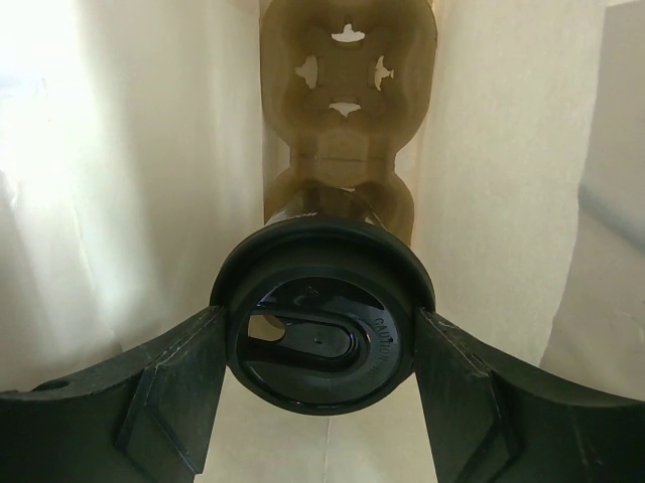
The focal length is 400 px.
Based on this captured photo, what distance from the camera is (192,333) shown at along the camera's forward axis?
103 mm

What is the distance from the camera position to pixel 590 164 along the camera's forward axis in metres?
0.181

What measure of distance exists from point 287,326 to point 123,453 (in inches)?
2.99

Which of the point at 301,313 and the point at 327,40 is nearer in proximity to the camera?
the point at 301,313

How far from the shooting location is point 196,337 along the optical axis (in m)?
0.102

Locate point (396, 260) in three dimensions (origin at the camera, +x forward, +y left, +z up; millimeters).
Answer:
(134, -26, -7)

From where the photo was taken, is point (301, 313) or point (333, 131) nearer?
point (301, 313)

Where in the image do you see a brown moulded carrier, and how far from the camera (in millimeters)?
(345,112), 190 millimeters

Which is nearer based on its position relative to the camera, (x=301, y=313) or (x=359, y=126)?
(x=301, y=313)

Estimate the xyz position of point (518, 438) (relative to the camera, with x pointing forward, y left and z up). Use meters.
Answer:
(0.062, -0.031, -0.031)

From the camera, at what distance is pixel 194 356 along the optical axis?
3.81 inches

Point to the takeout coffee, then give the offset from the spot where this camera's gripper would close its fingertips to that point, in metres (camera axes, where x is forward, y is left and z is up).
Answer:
(323, 347), offset (-0.010, -0.004, -0.019)

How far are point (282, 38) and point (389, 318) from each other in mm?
136

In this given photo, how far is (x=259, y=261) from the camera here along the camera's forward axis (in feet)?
0.445

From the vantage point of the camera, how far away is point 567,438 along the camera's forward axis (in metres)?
0.051

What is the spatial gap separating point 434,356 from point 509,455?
40mm

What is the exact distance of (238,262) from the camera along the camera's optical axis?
13.9 cm

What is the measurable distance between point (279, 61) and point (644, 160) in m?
0.168

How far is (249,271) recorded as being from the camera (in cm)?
13.7
